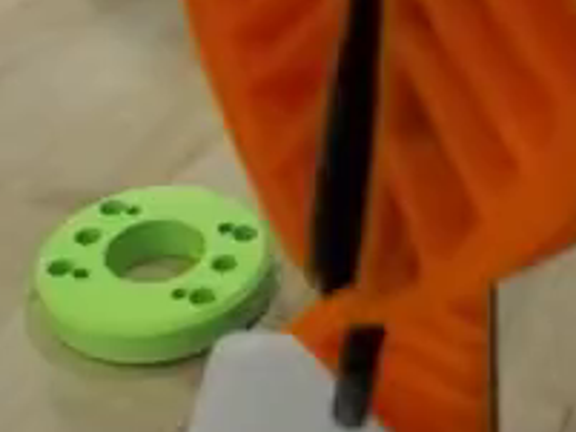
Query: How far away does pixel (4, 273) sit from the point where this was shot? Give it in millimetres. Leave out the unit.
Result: 450
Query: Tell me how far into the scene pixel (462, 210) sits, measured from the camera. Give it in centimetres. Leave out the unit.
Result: 12.6
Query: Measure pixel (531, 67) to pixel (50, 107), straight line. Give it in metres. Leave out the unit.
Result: 0.465
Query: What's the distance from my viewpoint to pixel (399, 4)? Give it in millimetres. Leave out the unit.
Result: 122
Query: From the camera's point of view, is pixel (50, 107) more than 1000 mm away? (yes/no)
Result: no
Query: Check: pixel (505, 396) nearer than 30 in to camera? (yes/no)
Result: yes
